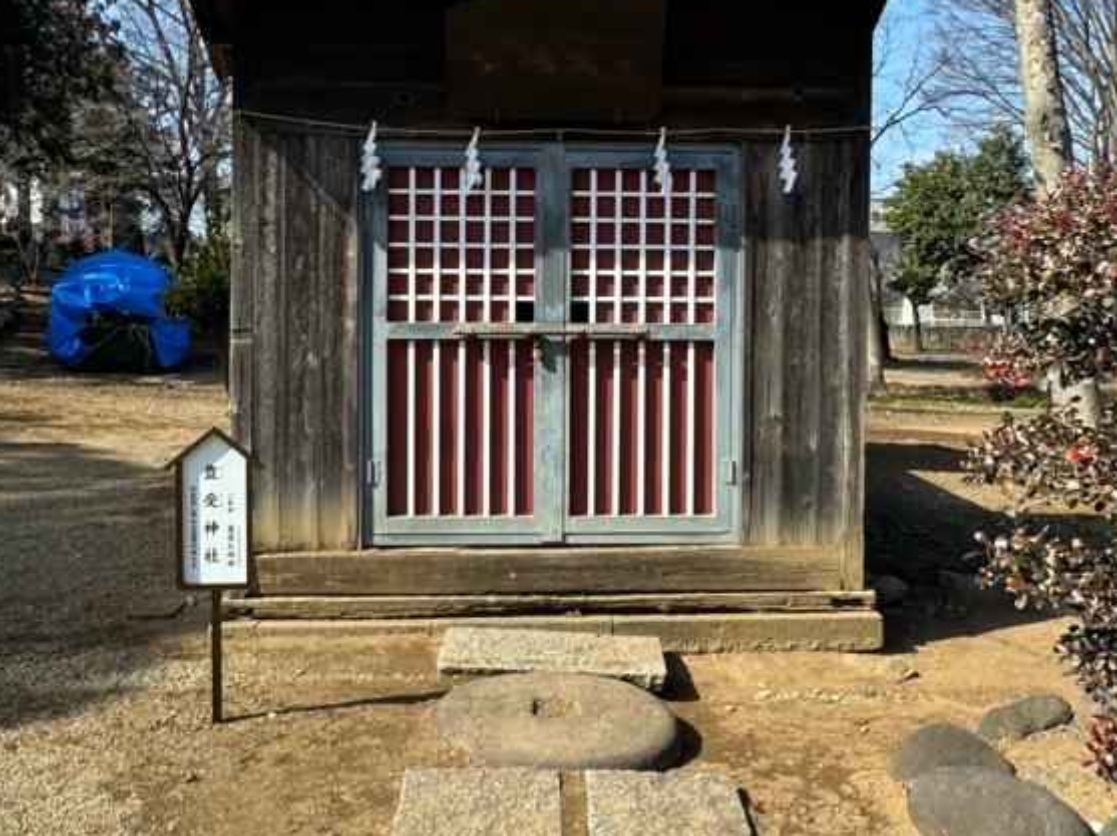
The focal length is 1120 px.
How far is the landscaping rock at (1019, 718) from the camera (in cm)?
445.7
